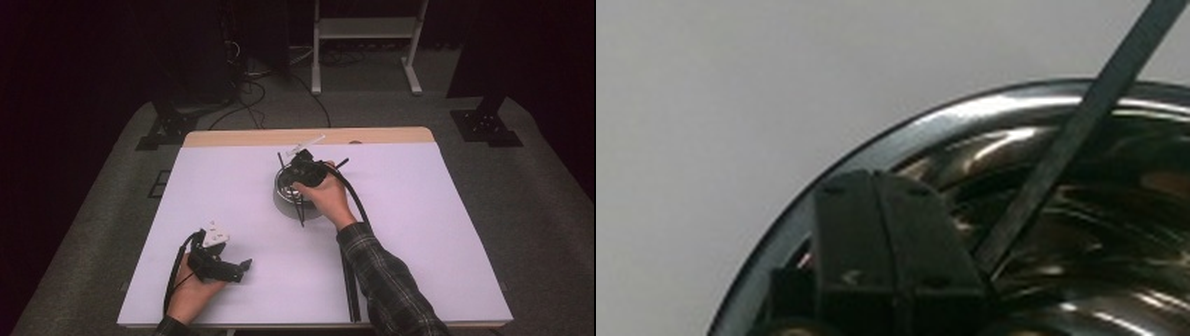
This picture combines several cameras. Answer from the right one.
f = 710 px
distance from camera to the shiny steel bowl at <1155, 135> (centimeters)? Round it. 14 centimeters
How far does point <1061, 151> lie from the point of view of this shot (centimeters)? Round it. 14 centimeters
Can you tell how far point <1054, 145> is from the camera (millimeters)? 140 millimeters
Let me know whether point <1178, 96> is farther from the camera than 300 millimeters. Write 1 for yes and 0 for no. 0
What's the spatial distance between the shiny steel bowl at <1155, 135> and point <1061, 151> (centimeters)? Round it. 2 centimeters
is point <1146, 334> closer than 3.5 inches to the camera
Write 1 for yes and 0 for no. 0
